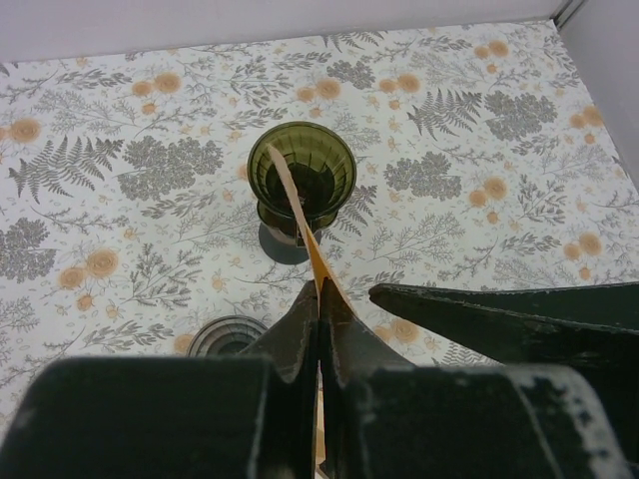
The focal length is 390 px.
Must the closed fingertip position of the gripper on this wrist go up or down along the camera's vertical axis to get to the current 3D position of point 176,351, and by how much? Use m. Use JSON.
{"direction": "down", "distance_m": 0.125}

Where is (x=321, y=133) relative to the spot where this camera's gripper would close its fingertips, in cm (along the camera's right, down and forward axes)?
(-0.2, -12.9, 24.9)

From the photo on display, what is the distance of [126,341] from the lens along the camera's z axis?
50.2 cm

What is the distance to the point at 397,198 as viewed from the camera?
0.620 metres

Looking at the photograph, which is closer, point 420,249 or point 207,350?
point 207,350

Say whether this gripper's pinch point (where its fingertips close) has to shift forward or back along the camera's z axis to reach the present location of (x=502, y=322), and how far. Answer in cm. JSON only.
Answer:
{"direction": "back", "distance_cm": 1.8}

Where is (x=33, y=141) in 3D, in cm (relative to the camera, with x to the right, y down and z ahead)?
(-42.5, -14.5, 56.3)

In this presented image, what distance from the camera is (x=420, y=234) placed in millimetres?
607

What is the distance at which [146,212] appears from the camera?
55.6 centimetres

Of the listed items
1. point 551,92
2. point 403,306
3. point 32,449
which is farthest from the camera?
point 551,92

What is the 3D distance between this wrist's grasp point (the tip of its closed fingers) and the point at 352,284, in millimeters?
422

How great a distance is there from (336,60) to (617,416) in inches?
26.71

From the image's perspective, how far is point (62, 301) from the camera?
50.4cm

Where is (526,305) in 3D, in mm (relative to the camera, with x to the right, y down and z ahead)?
(66, 21, 127)

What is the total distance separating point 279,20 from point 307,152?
366 mm

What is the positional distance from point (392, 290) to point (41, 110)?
25.97 inches

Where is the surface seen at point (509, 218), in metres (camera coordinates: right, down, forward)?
(0.302, -0.037, 0.639)

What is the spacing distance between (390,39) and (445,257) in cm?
42.0

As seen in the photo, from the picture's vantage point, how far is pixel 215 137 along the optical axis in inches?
23.88

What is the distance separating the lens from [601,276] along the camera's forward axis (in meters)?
0.631

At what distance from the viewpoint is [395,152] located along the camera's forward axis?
645 millimetres

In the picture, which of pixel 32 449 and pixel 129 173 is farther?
pixel 129 173

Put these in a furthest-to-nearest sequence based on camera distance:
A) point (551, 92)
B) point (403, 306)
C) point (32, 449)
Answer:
point (551, 92) → point (403, 306) → point (32, 449)

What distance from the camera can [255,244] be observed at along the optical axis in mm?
564

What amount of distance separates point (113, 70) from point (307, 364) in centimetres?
70.1

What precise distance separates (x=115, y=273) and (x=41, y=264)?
95 millimetres

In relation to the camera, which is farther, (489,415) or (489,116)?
(489,116)
